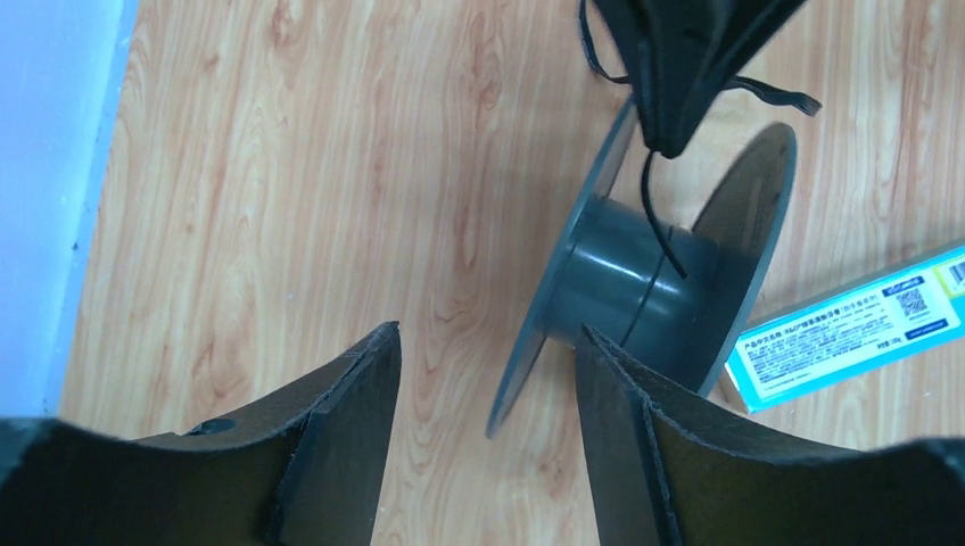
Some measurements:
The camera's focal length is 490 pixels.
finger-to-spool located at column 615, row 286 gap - 9 centimeters
